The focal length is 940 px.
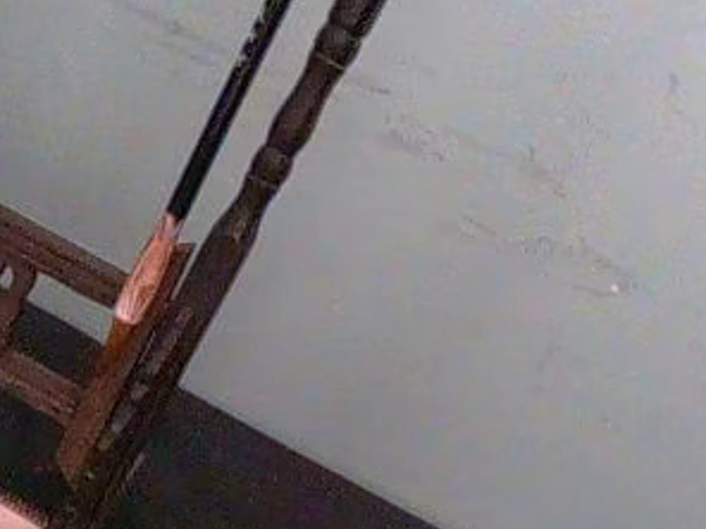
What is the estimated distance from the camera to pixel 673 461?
474 millimetres

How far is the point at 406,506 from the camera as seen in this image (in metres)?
0.496

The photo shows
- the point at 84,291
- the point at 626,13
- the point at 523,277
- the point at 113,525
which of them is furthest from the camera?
the point at 523,277

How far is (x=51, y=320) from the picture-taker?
1.593 ft

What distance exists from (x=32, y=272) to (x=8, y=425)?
9.7 centimetres

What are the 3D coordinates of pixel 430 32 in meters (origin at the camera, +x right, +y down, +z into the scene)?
(0.034, -0.104, 0.436)

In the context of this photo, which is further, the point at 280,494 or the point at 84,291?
the point at 280,494

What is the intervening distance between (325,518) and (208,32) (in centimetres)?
23.8

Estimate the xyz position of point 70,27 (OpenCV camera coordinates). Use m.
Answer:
(-0.136, -0.113, 0.456)

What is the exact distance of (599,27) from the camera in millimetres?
427

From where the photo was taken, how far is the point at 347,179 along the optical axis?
0.458 m

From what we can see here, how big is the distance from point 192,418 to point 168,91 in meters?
0.161

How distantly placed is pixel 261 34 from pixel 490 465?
290 millimetres

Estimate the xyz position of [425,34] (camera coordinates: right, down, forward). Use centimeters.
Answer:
(3.2, -10.3, 43.7)

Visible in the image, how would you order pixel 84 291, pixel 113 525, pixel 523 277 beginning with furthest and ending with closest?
1. pixel 523 277
2. pixel 113 525
3. pixel 84 291

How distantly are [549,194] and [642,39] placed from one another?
3.03 inches

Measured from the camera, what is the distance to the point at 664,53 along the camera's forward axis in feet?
1.397

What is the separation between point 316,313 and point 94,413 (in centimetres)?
19.0

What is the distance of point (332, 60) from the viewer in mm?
281

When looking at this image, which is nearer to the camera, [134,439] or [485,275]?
[134,439]

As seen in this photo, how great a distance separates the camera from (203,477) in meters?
0.426

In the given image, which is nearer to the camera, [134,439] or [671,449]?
[134,439]

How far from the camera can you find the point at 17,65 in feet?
1.520
